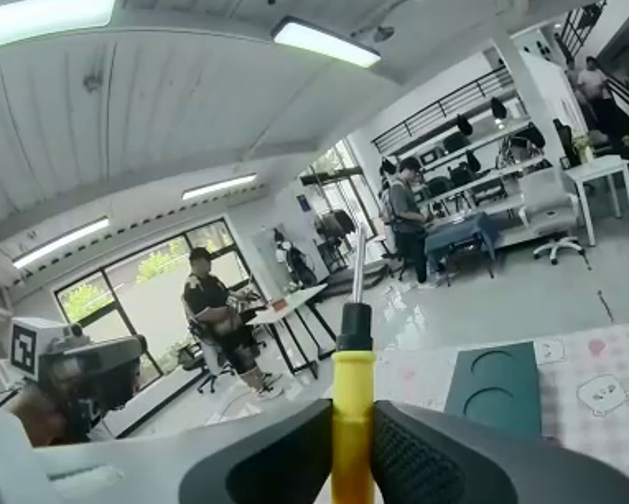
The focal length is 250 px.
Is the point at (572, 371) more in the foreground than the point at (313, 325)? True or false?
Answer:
True.
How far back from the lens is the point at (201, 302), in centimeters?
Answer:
Approximately 232 centimetres.
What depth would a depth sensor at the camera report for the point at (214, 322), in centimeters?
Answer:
Approximately 231 centimetres.
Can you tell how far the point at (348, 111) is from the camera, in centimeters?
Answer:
Approximately 375 centimetres.
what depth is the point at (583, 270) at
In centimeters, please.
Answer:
Approximately 137 centimetres.
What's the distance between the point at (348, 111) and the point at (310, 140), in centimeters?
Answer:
Approximately 82 centimetres.
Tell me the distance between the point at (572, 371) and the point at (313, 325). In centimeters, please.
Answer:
Approximately 345 centimetres.
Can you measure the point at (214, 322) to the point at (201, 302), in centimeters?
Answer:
Approximately 23 centimetres.
